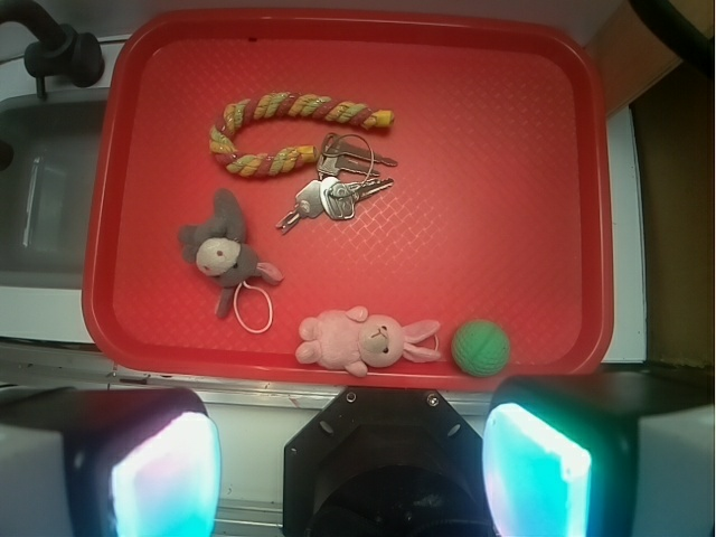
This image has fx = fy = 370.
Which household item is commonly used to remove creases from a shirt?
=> A clothes iron
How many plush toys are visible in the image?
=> Two plush toys
Please tell me the depth of the red tray at (503, 168) as seen from the camera. Answer in centimetres.
=> about 30.1 cm
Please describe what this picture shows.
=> The picture shows a red tray beside a sink, holding a curved multicoloured rope, a bunch of keys, a grey plush animal, a pink plush rabbit and a green ball, with parts of a gripper visible at the bottom edge.
